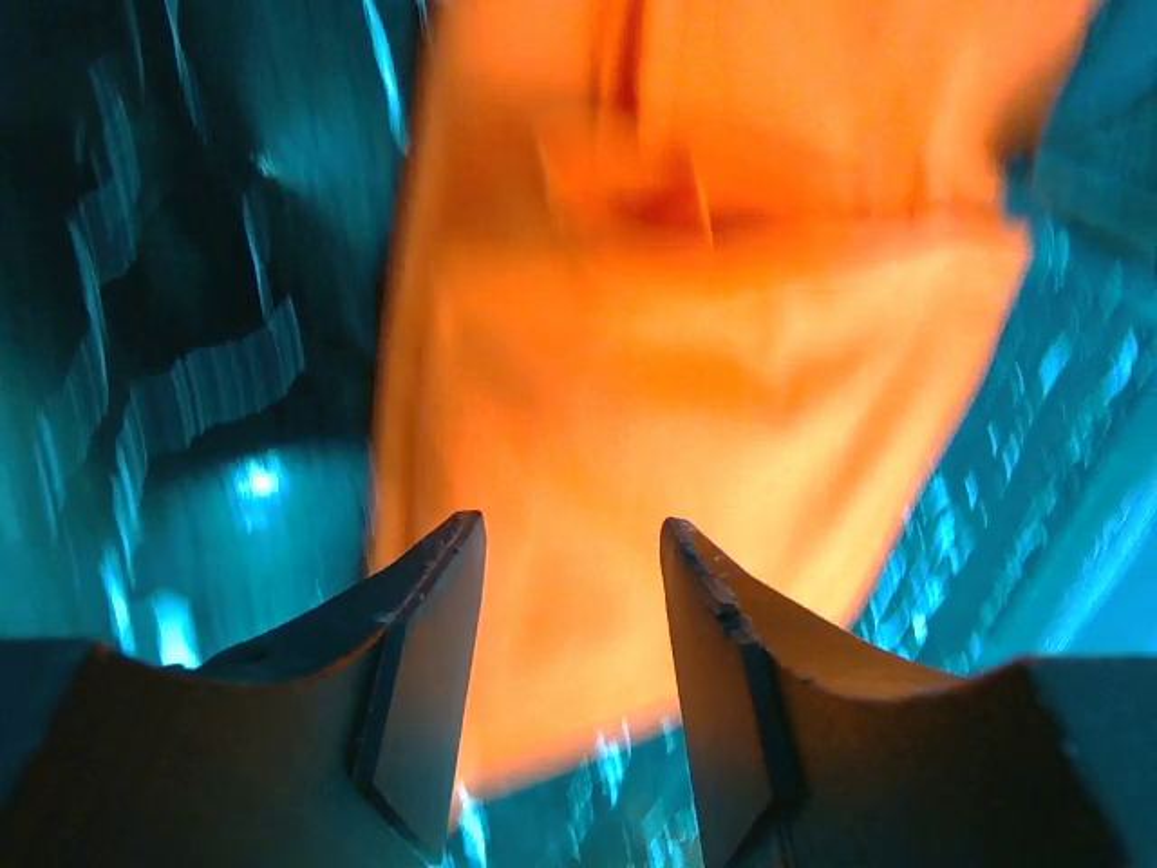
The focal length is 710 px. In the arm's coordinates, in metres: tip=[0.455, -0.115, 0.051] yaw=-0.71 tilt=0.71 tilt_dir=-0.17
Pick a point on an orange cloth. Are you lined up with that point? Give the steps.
Orange cloth: at (705, 279)
Going straight down, the gripper lands at: (495, 466)
Offset right in the picture ≈ 0.061 m
Offset up in the picture ≈ 0.038 m
Picture right, in the arm's axes = (cos(yaw), sin(yaw)) = (cos(-0.71), sin(-0.71)) = (0.758, -0.652)
Picture up, in the arm's axes = (-sin(yaw), cos(yaw)) = (0.652, 0.758)
Move = offset right * picture right + offset up * picture up = 0.061 * (0.758, -0.652) + 0.038 * (0.652, 0.758) = (0.071, -0.011) m
Goal = tip + move = (0.455, -0.115) + (0.071, -0.011) = (0.526, -0.126) m
Length of the move = sqrt(0.071^2 + (-0.011)^2) = 0.072 m
Lined up (within 0.02 m)? 0.072 >= 0.02, so no
